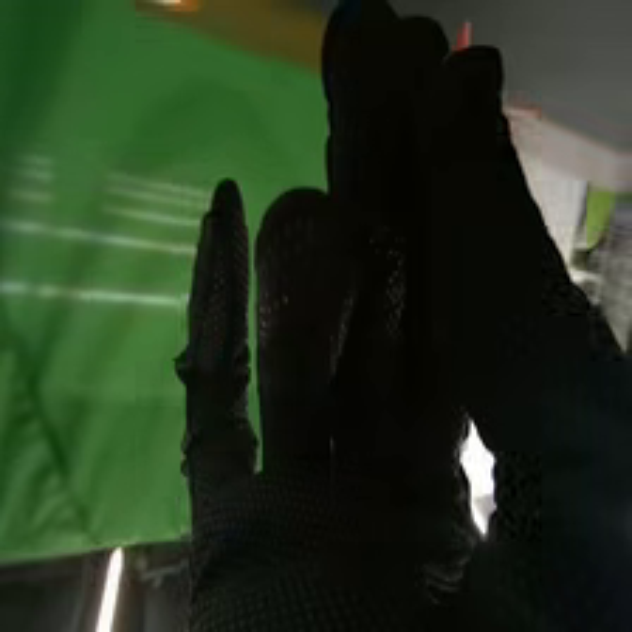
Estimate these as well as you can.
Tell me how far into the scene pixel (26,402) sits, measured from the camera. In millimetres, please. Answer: ~1032 mm
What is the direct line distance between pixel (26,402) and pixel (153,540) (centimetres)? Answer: ~51.6 cm
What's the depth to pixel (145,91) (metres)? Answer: ~0.967 m
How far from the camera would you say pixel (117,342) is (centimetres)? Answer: ~108.8 cm
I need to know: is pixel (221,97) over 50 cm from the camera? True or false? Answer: true
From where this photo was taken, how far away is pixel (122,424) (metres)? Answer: ~1.155 m
